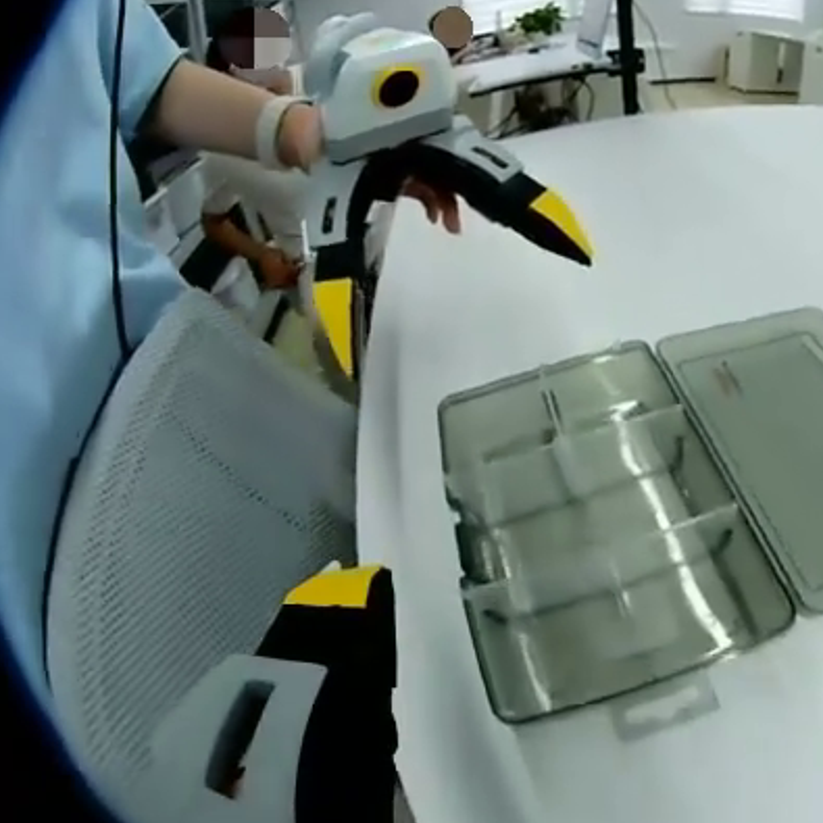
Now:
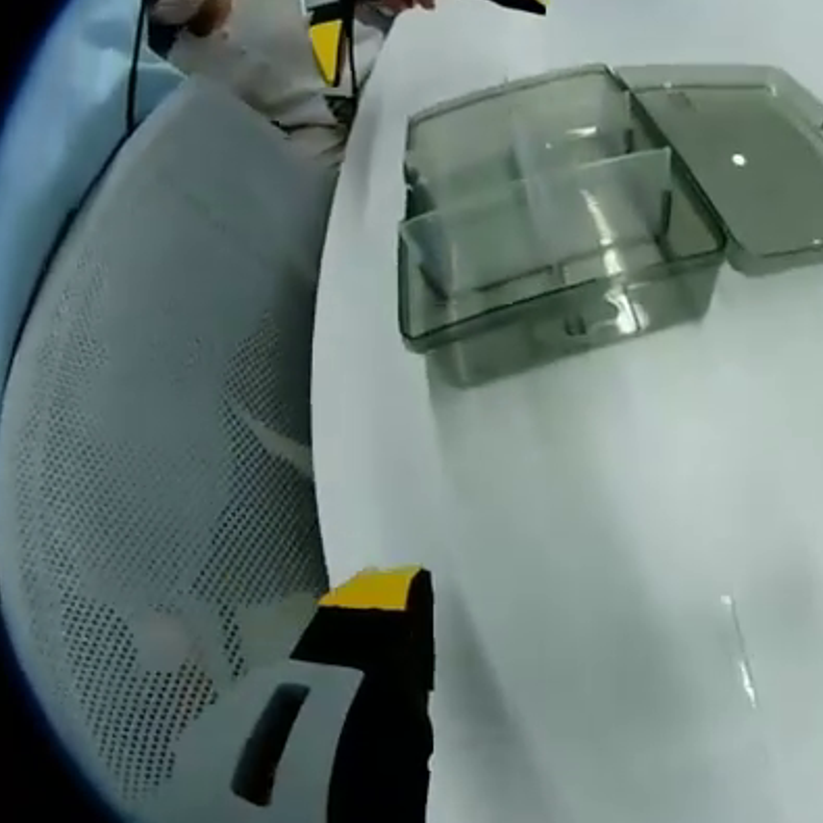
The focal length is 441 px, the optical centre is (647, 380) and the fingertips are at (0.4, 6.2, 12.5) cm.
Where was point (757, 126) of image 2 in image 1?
[801, 391]
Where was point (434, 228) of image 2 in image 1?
[500, 594]
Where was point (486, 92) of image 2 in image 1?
[522, 376]
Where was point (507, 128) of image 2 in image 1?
[546, 412]
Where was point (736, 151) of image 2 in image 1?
[785, 440]
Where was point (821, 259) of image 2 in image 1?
out of view
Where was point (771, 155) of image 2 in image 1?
[820, 436]
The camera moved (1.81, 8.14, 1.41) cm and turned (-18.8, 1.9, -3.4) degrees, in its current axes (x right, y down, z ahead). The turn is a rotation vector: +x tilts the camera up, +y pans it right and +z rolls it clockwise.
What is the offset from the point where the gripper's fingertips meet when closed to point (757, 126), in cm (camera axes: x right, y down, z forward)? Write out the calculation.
Same point in image 1: (801, 391)
Lens distortion: too large to triangulate
Estimated depth ≈ 21.0 cm
Right of the camera ≈ 6.1 cm
Down from the camera ≈ -14.1 cm
Offset = (right, down, depth) − fingertips = (6.1, -14.1, 21.0) − (0.4, 6.2, 12.5) = (5.7, -20.3, 8.5) cm
Between the fingers? no
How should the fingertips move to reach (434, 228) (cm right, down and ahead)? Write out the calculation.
Same point in image 1: (500, 594)
Lens distortion: too large to triangulate
Estimated depth ≈ 14.9 cm
Right of the camera ≈ -8.2 cm
Down from the camera ≈ -5.9 cm
Offset = (right, down, depth) − fingertips = (-8.2, -5.9, 14.9) − (0.4, 6.2, 12.5) = (-8.6, -12.1, 2.4) cm
Between the fingers? no
